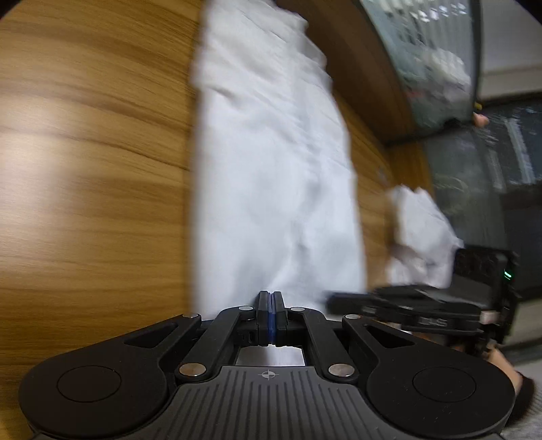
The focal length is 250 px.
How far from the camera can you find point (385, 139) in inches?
28.93

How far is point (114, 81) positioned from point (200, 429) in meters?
0.170

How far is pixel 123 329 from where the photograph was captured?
10.2cm

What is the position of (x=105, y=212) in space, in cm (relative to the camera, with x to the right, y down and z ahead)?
(-8.1, -1.0, 10.5)

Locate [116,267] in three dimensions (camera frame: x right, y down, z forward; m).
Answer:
(-0.075, 0.017, 0.106)

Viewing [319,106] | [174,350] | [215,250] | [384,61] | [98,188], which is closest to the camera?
[174,350]

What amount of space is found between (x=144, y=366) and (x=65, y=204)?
0.084 meters

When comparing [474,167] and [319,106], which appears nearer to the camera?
[319,106]

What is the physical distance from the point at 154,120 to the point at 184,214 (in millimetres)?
63

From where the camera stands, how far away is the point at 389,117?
600mm

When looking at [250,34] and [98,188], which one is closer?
[98,188]

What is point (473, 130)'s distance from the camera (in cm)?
56.7

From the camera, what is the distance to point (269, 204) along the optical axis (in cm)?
17.2

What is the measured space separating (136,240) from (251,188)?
0.079m

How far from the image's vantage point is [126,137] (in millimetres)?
118

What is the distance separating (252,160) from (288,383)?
142 mm

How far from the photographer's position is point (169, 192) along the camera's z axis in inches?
5.44

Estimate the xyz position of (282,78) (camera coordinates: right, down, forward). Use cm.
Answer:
(1.3, -14.9, 21.2)

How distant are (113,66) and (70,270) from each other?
4.86 inches

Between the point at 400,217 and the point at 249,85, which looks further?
the point at 400,217

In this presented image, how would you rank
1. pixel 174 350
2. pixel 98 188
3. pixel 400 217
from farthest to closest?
pixel 400 217, pixel 98 188, pixel 174 350

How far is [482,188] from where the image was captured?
1.898 ft

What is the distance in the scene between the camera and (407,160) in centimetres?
73.6
